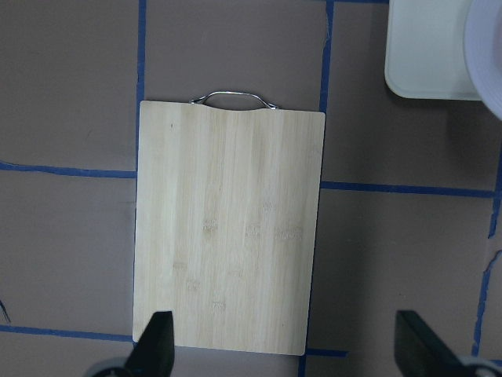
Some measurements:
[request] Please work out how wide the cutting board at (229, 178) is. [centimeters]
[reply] About 24.2 centimeters
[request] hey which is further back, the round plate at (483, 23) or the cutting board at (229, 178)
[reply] The cutting board
